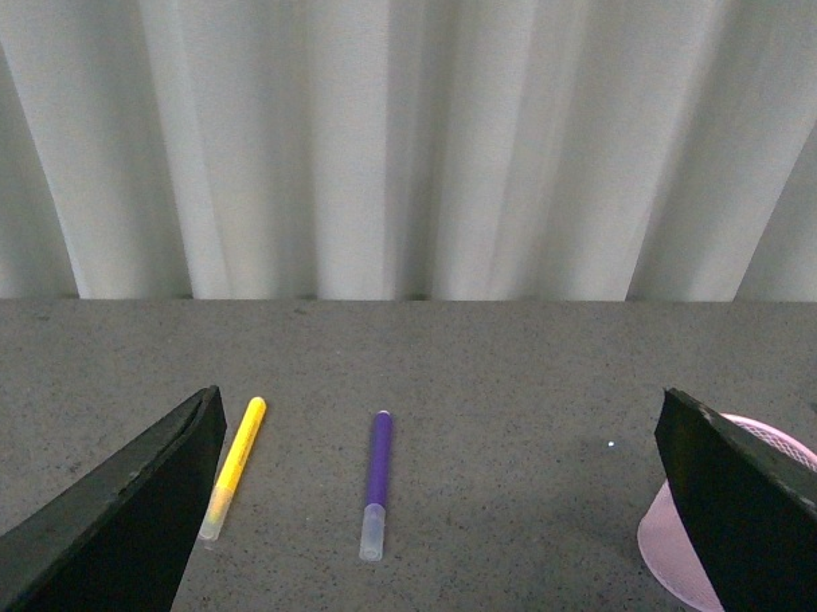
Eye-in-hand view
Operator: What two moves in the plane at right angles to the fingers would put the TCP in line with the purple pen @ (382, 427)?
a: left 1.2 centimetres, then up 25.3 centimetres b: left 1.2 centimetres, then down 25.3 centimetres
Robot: b
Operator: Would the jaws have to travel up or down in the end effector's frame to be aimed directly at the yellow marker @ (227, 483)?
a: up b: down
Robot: b
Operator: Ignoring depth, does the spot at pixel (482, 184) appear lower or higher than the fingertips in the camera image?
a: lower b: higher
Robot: b
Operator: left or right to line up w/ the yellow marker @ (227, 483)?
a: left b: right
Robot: a
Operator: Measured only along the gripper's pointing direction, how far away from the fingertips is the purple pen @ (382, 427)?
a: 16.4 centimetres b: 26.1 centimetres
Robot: b
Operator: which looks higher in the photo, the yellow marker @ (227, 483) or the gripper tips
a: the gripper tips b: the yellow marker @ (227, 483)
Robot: a
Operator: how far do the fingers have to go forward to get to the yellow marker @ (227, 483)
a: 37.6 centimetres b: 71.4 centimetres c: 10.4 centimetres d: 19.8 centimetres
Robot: d
